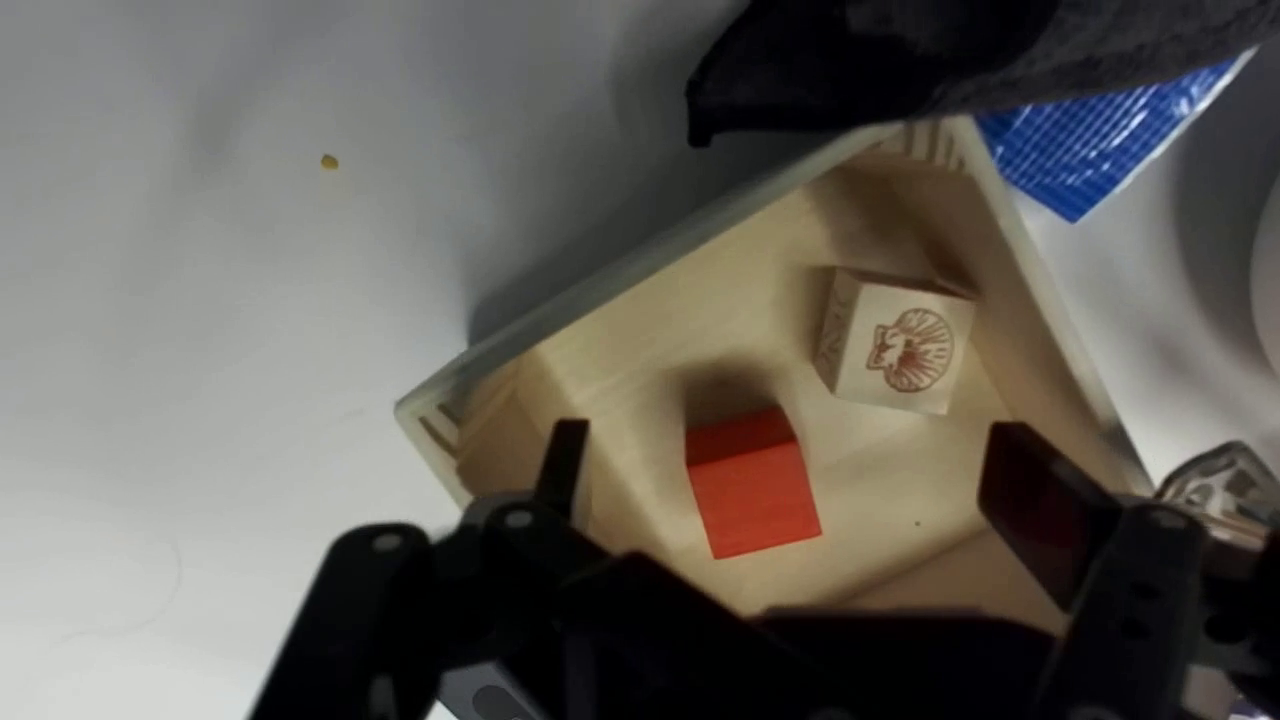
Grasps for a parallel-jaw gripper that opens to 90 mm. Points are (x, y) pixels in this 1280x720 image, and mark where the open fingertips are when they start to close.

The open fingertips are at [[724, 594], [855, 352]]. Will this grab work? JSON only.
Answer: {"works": false, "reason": "blocked"}

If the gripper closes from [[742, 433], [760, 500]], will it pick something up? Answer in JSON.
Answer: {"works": false, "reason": "too_narrow"}

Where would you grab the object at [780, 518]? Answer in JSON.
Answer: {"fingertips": [[659, 489], [834, 445]]}

